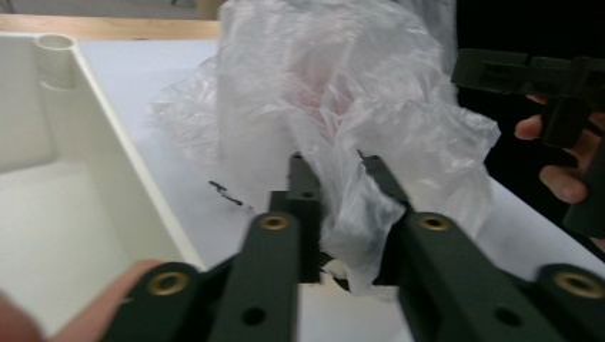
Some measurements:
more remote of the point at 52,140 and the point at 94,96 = the point at 52,140
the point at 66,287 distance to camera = 15.8 cm
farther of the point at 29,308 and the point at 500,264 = the point at 500,264
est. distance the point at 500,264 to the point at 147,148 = 30.9 cm
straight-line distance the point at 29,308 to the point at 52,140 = 10.6 cm
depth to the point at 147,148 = 24.2 cm
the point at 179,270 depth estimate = 6.2 cm
